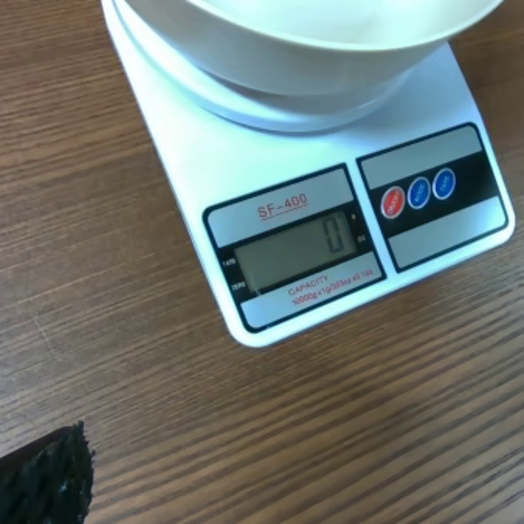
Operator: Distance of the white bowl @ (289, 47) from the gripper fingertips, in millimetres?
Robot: 110 millimetres
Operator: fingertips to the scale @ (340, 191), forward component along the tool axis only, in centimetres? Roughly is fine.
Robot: 15 centimetres
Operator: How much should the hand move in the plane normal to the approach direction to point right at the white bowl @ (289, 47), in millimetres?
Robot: 13 millimetres left, 69 millimetres up
